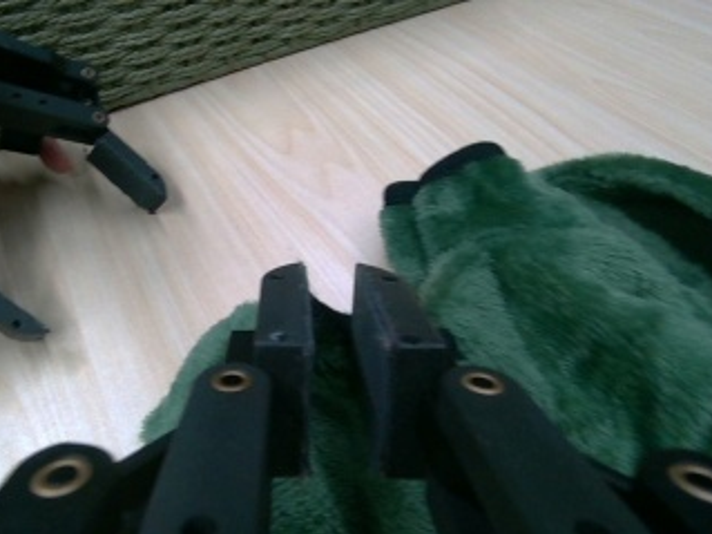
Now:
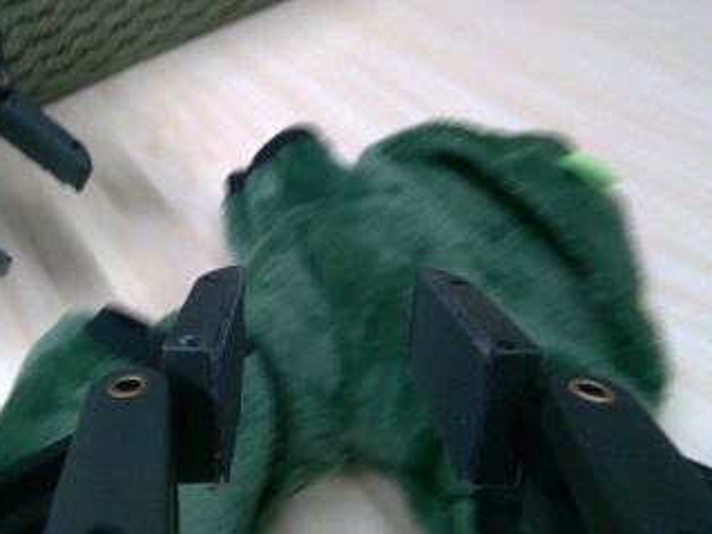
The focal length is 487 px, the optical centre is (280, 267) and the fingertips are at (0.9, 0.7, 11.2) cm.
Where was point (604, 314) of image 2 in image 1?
out of view
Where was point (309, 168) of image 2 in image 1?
[503, 190]
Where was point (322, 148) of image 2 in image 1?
[515, 171]
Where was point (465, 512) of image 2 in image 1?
out of view
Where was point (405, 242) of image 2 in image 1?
[624, 283]
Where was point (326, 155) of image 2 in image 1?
[522, 178]
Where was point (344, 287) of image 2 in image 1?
[549, 320]
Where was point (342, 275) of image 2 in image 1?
[553, 307]
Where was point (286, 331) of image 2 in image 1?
[493, 353]
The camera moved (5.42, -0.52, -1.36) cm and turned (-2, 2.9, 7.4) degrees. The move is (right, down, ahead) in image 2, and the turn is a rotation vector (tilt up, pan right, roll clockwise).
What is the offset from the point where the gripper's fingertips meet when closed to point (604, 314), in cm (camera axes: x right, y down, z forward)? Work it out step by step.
In image 1: out of view, so can't triangulate
Estimated depth ~ 17.1 cm
Right of the camera = (x - centre x) * depth / focal length = (604 - 280) * 17.1 / 487 = 11.4 cm
Down from the camera = (y - centre y) * depth / focal length = (314 - 267) * 17.1 / 487 = 1.7 cm
From the fingertips = (right, down, depth) - fingertips = (11.4, 1.7, 17.1) - (0.9, 0.7, 11.2) = (10.5, 1.0, 5.9) cm
Would the fingertips close on that exact spot? no
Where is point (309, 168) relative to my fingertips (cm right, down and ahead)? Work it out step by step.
In image 1: (503, 190)
Lens distortion: small
Corrected for the turn = (503, 190) rotated by (2, -2.9, -7.4) degrees = (463, 148)
Disparity in x = 463 - 309 = 154 px
Pixels from centre = 463 - 280 = 183 px
Depth = (focal length * move right - pixels from centre * move ahead) / disparity = (487 * 5.42 - 183 * (-1.36)) / 154 = (2639.54 - (-248.88)) / 154 = 2888.42 / 154 = 18.8 cm
Right of the camera = (x - centre x) * depth / focal length = (309 - 280) * 18.8 / 487 = 1.1 cm
Down from the camera = (y - centre y) * depth / focal length = (168 - 267) * 18.8 / 487 = -3.8 cm
From the fingertips = (right, down, depth) - fingertips = (1.1, -3.8, 18.8) - (0.9, 0.7, 11.2) = (0.2, -4.5, 7.6) cm
Would the fingertips close on that exact spot? no
